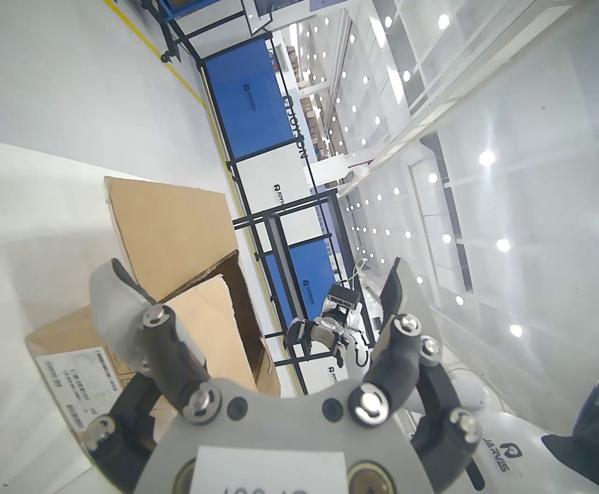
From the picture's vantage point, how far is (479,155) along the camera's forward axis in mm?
4312

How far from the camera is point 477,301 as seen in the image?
16.184 feet

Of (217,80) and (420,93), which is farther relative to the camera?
(420,93)

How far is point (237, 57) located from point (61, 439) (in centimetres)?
417.7

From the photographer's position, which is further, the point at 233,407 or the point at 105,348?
the point at 105,348

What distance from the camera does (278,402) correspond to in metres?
0.06

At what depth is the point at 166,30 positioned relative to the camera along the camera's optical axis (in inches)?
81.64

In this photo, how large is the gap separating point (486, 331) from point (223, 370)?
254.22 inches

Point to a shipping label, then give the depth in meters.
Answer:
[78, 375], 0.215 meters

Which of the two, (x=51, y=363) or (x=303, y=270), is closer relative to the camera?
(x=51, y=363)

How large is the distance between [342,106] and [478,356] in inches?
262.32

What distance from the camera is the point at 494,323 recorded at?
448.3cm

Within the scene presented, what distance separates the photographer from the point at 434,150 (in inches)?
199.11

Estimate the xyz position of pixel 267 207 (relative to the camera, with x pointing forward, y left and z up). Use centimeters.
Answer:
(335.4, 27.5, 66.1)

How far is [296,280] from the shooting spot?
1471mm

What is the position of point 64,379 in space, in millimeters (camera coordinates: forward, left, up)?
(217, 235, -136)

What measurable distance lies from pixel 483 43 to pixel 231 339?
6.04 meters

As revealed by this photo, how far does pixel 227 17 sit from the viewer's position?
2.40 m
